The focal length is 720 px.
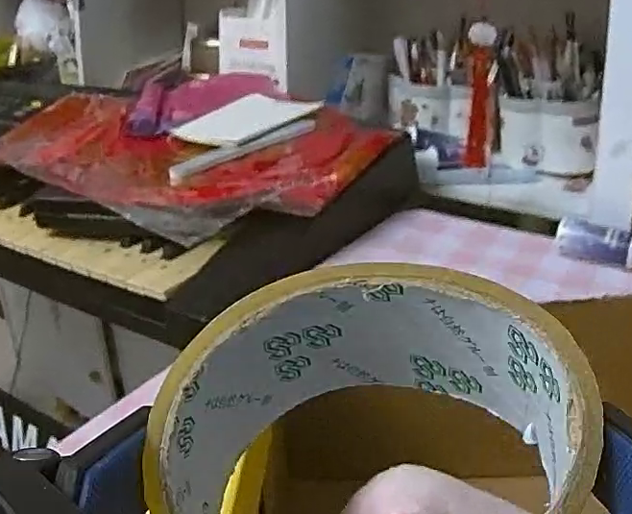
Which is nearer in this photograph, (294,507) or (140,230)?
(294,507)

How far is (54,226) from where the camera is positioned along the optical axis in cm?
66.0

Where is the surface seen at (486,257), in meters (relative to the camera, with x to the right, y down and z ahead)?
(0.155, 0.000, 0.643)

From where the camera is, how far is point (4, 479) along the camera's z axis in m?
0.088

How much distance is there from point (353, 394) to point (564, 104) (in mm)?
578

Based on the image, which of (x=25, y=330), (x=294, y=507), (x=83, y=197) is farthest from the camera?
(x=25, y=330)

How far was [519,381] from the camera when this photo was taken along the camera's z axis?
145 millimetres

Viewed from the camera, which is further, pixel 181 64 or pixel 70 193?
pixel 181 64

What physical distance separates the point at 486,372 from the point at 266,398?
0.050m

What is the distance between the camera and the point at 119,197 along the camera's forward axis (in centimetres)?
63.1

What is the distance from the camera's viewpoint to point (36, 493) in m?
0.086

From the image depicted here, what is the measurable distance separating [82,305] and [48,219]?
3.87 inches

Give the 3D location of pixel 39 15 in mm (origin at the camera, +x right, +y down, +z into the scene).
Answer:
(-515, -436, 1199)

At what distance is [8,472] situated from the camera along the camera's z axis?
0.090 metres

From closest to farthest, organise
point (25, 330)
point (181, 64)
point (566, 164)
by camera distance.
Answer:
point (566, 164)
point (181, 64)
point (25, 330)

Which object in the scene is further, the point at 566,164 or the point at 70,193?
the point at 566,164

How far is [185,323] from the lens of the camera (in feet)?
1.814

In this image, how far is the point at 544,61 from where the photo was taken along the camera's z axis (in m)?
0.829

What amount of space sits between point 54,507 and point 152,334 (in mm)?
512

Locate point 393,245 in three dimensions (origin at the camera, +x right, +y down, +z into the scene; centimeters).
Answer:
(7.3, -1.1, 67.3)

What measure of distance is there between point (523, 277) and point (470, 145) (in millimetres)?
153

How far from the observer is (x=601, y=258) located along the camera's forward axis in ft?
2.014

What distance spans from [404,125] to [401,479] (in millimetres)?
696
